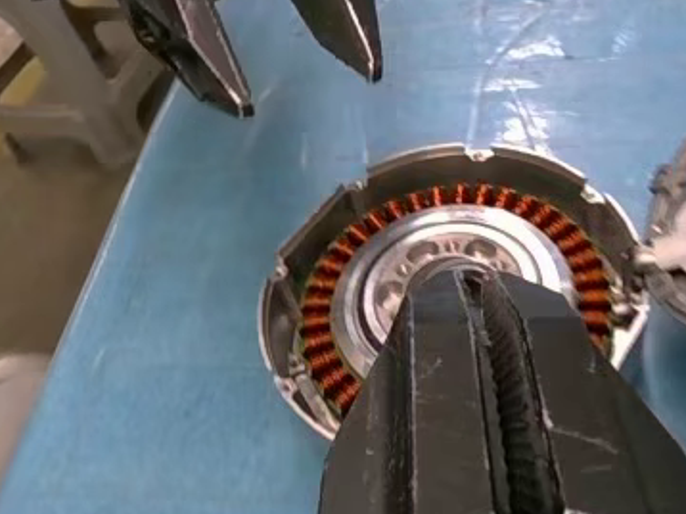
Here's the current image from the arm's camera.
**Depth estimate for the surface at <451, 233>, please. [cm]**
~19.8 centimeters

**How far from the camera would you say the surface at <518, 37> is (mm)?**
~299 millimeters

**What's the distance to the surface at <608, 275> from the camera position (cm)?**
~18.6 centimeters

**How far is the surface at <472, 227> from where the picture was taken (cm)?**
~19.9 centimeters

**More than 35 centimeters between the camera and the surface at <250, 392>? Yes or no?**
no

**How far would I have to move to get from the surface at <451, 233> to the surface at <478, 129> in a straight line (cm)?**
~8.5 centimeters

